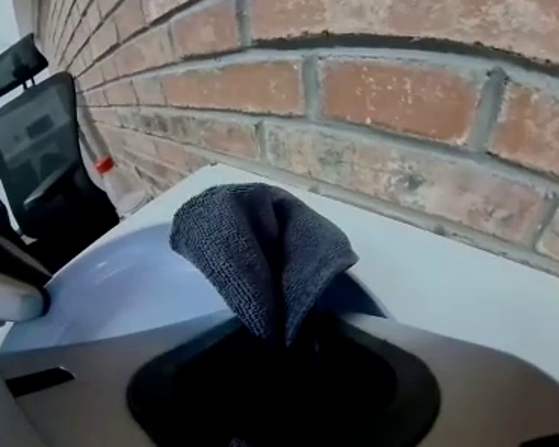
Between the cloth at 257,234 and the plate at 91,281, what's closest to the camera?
Pretty sure it's the cloth.
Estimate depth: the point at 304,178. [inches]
I'd estimate 8.6 inches.
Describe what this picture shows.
A gripper holds a dark cloth above a white table with a pale bluish round dish on it, beside a brick wall, with a black mesh chair in the background.
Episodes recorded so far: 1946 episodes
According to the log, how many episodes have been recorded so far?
1946 episodes
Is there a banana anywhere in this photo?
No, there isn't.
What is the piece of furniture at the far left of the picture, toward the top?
It is a black office chair with a mesh back.
